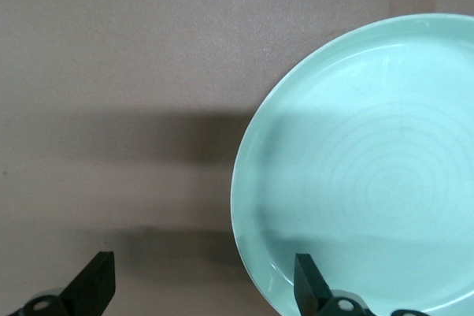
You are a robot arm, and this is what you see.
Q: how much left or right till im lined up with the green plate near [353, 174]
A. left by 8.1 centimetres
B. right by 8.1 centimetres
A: B
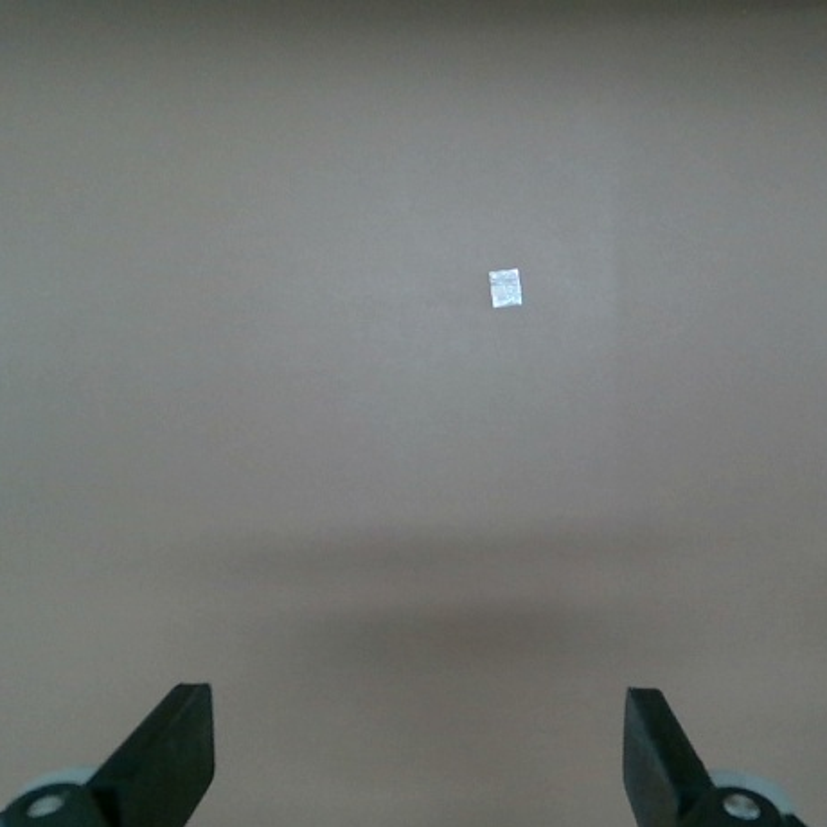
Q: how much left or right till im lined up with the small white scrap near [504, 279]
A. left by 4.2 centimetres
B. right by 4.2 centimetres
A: B
